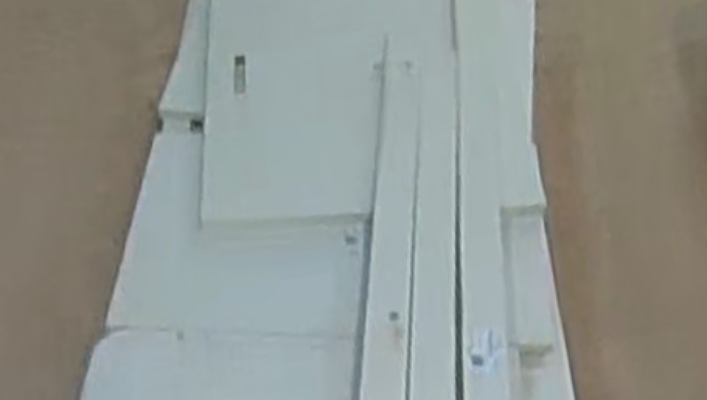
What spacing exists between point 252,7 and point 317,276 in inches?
22.15

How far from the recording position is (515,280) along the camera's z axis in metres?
1.390

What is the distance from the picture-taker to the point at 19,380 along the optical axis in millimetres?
1518

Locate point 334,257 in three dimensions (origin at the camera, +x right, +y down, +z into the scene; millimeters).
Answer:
(-23, 72, 1417)

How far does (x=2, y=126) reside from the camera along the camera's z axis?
1954mm

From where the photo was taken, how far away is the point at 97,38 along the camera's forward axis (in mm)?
2163

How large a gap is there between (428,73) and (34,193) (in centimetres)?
66.5

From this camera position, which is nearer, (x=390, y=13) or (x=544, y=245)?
(x=544, y=245)

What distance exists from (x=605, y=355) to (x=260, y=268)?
0.528 m

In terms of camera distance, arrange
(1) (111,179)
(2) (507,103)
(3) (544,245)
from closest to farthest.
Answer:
1. (3) (544,245)
2. (2) (507,103)
3. (1) (111,179)

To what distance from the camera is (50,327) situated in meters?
1.582

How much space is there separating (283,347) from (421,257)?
212 millimetres

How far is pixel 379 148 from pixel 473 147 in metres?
0.126

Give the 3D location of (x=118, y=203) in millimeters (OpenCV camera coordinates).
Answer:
(-366, 5, 1746)

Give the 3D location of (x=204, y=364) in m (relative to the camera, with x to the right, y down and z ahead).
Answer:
(-0.173, 0.191, 1.301)

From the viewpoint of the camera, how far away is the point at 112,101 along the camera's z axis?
1.940m

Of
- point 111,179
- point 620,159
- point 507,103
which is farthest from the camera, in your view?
point 620,159

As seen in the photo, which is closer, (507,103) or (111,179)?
(507,103)

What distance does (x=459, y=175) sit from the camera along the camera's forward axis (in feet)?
4.927

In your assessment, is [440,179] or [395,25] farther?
[395,25]

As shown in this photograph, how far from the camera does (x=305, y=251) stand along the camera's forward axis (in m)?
1.432

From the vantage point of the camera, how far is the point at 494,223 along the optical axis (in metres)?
1.439

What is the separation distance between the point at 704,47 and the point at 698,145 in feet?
0.691
